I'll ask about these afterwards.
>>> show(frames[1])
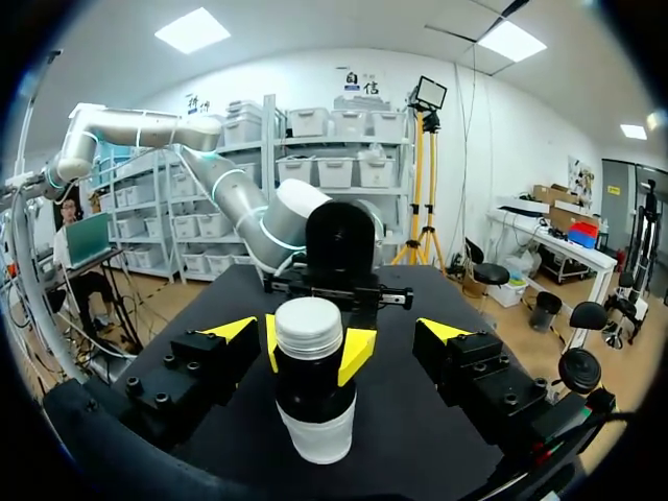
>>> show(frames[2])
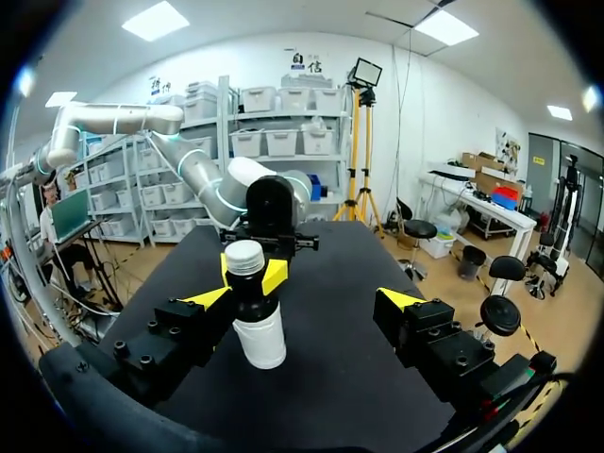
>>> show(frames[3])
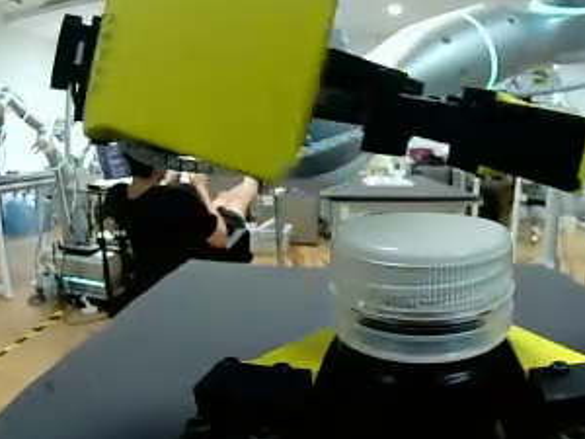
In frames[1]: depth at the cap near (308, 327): 110 millimeters
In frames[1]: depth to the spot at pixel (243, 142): 1563 millimeters
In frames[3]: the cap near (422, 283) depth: 78 millimeters
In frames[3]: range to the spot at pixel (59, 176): 2527 millimeters
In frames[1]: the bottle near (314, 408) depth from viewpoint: 113 millimeters
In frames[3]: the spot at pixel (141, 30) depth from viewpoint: 79 millimeters
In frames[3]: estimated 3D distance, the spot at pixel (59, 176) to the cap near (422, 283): 2971 millimeters
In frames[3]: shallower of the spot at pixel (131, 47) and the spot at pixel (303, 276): the spot at pixel (131, 47)
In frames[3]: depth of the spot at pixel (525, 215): 4167 millimeters
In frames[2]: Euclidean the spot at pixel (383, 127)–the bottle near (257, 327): 2462 millimeters
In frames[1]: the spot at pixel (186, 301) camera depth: 1621 millimeters
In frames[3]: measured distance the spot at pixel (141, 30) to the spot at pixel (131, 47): 4 millimeters
